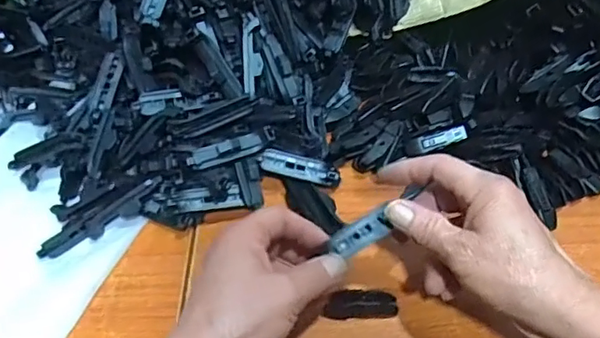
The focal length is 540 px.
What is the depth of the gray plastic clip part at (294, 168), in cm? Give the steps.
Endpoints: (257, 157), (340, 179)
Actual span ≈ 7.4 cm
Span in pixels = √((340 − 257)² + (179 − 157)²) = 86 px
Depth = focal length × actual span ÷ span in pixels = 540 × 7.4 ÷ 86 = 46.5 cm
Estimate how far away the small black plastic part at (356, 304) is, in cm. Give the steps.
Endpoints: (323, 307), (398, 307)
Actual span ≈ 5.6 cm
Span in pixels = 398 − 323 = 75 px
Depth = focal length × actual span ÷ span in pixels = 540 × 5.6 ÷ 75 = 40.3 cm
